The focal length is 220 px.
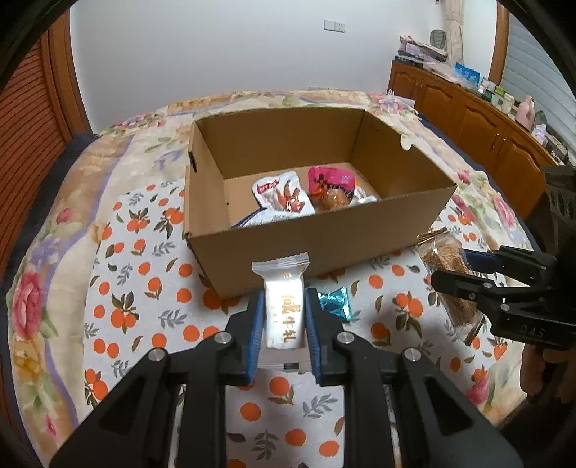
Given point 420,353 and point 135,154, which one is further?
point 135,154

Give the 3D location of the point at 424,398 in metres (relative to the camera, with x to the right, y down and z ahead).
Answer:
(0.042, 0.049, 0.044)

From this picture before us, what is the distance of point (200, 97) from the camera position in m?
1.315

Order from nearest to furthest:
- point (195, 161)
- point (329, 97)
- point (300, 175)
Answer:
1. point (195, 161)
2. point (300, 175)
3. point (329, 97)

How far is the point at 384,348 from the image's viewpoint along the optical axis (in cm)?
21.5

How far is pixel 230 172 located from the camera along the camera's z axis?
1.236ft

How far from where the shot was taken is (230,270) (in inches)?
7.76

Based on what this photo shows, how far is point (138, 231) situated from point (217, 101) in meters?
0.688

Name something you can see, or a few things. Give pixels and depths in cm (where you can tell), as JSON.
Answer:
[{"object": "flowered quilt", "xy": [43, 273]}, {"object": "small white switch plate", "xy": [332, 25]}, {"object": "plain white wall", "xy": [223, 54], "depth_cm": 110.4}]

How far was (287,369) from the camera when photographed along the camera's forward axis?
0.368ft

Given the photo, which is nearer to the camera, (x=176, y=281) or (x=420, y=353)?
(x=420, y=353)

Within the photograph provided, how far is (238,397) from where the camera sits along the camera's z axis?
0.179 meters

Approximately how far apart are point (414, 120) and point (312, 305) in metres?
1.066

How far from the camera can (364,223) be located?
0.200m

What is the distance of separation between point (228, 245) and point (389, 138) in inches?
12.38

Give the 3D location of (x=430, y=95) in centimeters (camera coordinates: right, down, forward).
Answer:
(107.7, -106.9, 112.8)

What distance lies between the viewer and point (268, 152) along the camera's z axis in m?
0.372

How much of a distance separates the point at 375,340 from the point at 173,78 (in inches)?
71.09
